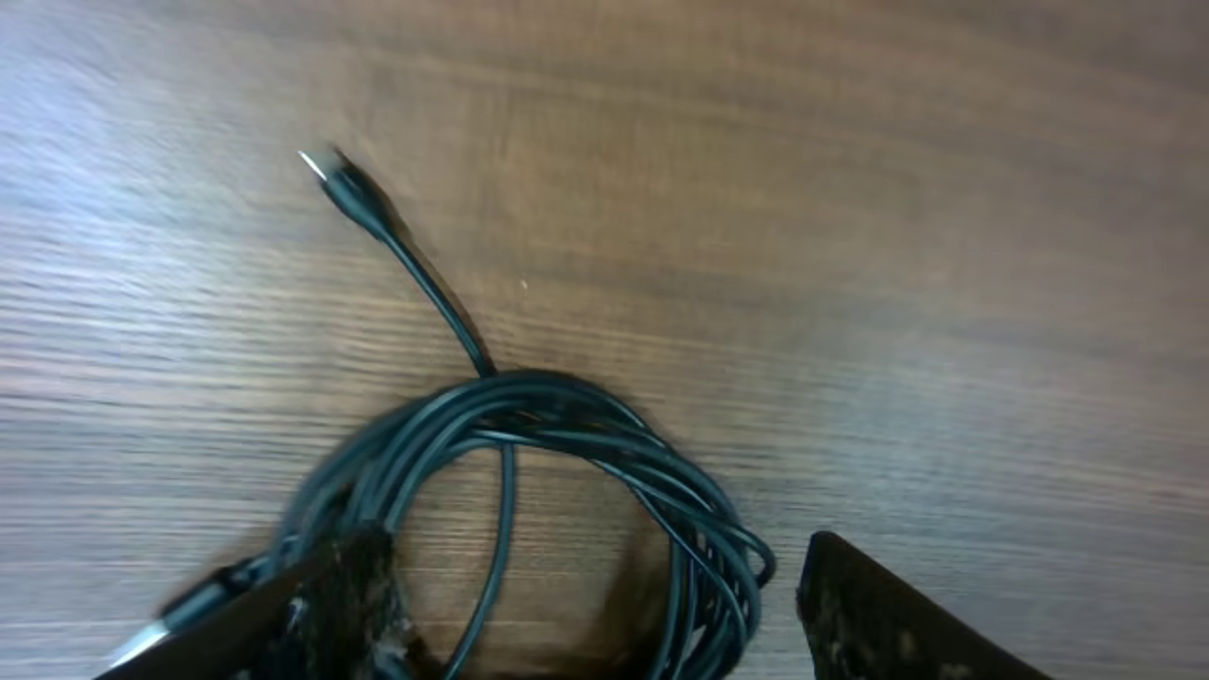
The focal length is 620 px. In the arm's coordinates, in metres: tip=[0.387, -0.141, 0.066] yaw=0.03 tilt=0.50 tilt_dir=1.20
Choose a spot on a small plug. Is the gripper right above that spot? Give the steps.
Small plug: at (337, 174)
Spot straight below the gripper: (543, 460)
Error right in the picture ~ -0.055 m
Error up in the picture ~ 0.077 m
Picture right, in the arm's axes = (cos(yaw), sin(yaw)) = (cos(0.03), sin(0.03)) = (1.000, 0.030)
Picture up, in the arm's axes = (-sin(yaw), cos(yaw)) = (-0.030, 1.000)
Move = error right * picture right + error up * picture up = -0.055 * (1.000, 0.030) + 0.077 * (-0.030, 1.000) = (-0.057, 0.075) m
New position = tip + move = (0.387, -0.141) + (-0.057, 0.075) = (0.330, -0.066) m
Distance to move = sqrt((-0.057)**2 + 0.075**2) = 0.094 m
Lined up (within 0.02 m)? 0.094 >= 0.02, so no
